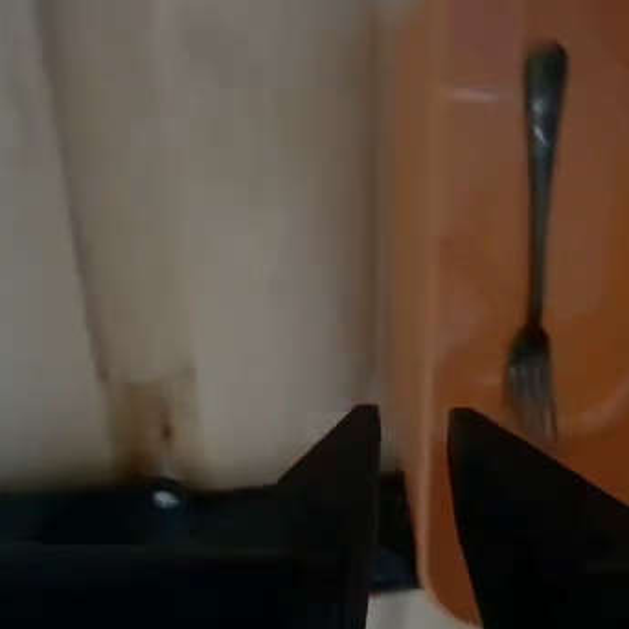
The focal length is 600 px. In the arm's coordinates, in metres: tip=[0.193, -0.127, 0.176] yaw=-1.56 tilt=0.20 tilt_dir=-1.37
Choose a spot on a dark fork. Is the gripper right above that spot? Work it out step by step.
Dark fork: at (532, 260)
Where the gripper would land: (315, 257)
Offset right in the picture ≈ 0.112 m
Offset up in the picture ≈ -0.005 m
Picture right, in the arm's axes = (cos(yaw), sin(yaw)) = (cos(-1.56), sin(-1.56)) = (0.011, -1.000)
Picture up, in the arm's axes = (-sin(yaw), cos(yaw)) = (1.000, 0.011)
Move = offset right × picture right + offset up × picture up = 0.112 × (0.011, -1.000) + (-0.005) × (1.000, 0.011) = (-0.004, -0.112) m
Goal = tip + move = (0.193, -0.127) + (-0.004, -0.112) = (0.189, -0.239) m
Distance to move = √((-0.004)² + (-0.112)²) = 0.112 m
Lined up (within 0.02 m)? 0.112 ≥ 0.02, so no
